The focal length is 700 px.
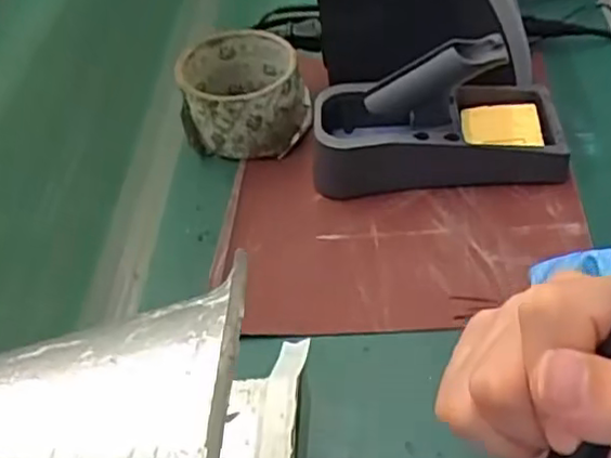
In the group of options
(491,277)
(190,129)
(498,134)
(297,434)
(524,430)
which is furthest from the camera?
(190,129)

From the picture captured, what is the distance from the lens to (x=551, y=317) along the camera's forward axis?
185 millimetres

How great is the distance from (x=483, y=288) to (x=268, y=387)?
14.0 centimetres

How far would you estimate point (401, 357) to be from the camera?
15.08 inches

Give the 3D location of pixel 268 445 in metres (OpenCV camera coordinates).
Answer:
(-0.017, 0.109, 0.352)

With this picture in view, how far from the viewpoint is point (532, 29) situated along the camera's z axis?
0.571 meters

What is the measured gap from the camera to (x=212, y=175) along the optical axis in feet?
1.718

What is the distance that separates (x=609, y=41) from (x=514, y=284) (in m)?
0.277

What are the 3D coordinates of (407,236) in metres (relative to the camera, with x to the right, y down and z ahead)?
(0.067, 0.005, 0.446)

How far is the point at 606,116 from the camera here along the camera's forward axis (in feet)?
1.659

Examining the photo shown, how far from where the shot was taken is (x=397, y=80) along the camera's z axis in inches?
17.82

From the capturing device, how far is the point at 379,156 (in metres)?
0.456

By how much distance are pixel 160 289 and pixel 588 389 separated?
313mm

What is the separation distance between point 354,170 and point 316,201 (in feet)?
0.115

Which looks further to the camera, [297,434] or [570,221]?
[570,221]

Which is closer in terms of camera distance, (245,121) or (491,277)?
(491,277)

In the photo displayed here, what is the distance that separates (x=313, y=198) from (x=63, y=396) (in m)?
0.296

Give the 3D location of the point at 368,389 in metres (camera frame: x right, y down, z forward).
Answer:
(0.035, 0.087, 0.372)

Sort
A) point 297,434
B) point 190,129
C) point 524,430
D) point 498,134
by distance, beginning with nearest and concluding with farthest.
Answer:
point 524,430 < point 297,434 < point 498,134 < point 190,129

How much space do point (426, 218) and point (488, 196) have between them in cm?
4.7

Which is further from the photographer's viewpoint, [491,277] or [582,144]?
[582,144]

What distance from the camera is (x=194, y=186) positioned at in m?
0.510

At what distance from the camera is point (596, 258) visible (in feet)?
0.957
